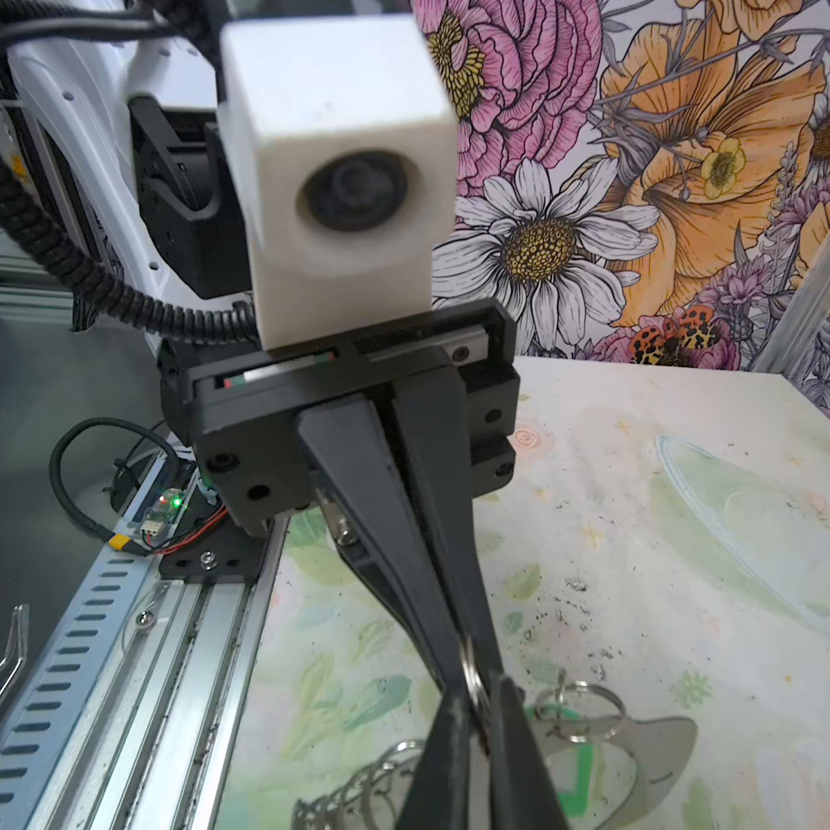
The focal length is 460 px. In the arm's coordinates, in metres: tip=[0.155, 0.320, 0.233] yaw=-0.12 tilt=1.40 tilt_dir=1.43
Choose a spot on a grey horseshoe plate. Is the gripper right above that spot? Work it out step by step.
Grey horseshoe plate: at (664, 747)
Going straight down, the gripper lands at: (482, 699)
Offset right in the picture ≈ 0.150 m
Offset up in the picture ≈ 0.089 m (as if seen from straight overhead; perspective puts the point's pixel below the landing spot)
Picture right, in the arm's axes = (cos(yaw), sin(yaw)) = (cos(-0.12), sin(-0.12)) = (0.993, -0.120)
Picture up, in the arm's axes = (-sin(yaw), cos(yaw)) = (0.120, 0.993)
Move = offset right * picture right + offset up * picture up = 0.150 * (0.993, -0.120) + 0.089 * (0.120, 0.993) = (0.160, 0.070) m
Target = tip + move = (0.155, 0.320) + (0.160, 0.070) = (0.315, 0.390) m
Length of the move = sqrt(0.160^2 + 0.070^2) = 0.175 m
Lined up (within 0.02 m)? 0.175 >= 0.02, so no
